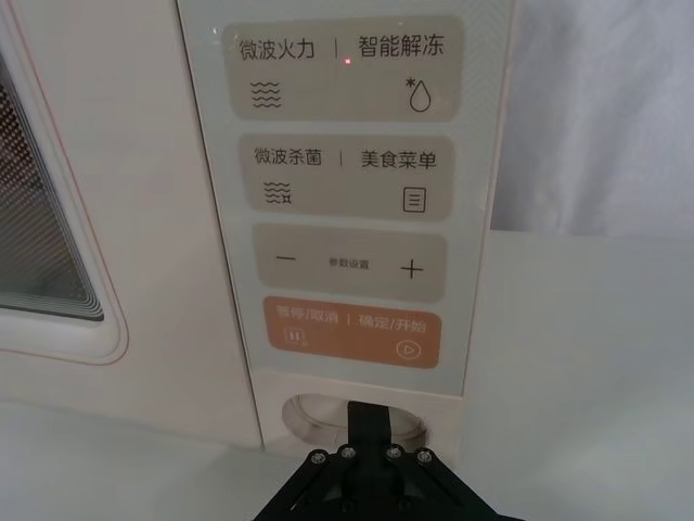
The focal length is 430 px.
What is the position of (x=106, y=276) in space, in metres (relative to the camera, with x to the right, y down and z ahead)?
(-0.089, 0.005, 0.158)

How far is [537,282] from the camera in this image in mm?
320

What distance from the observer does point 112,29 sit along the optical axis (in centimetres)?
11.0

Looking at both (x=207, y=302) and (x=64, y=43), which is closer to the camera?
(x=64, y=43)

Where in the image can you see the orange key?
(352, 333)

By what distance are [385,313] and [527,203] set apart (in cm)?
38.6

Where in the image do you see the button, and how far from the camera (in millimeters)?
(309,415), 167 millimeters

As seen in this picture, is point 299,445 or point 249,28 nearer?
point 249,28

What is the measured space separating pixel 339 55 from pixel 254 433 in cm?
15.2

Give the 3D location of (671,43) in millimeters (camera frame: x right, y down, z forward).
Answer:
(286, -193, 373)

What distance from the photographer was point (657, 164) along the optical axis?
41.9 cm

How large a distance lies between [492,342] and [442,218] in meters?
0.175

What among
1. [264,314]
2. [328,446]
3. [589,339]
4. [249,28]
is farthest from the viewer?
[589,339]

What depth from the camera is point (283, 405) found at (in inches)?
6.58

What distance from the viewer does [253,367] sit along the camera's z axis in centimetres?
16.0

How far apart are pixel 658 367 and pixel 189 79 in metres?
0.279

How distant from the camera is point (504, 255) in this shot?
0.356 meters

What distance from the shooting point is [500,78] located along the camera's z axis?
95 mm

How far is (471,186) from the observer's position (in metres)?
0.108
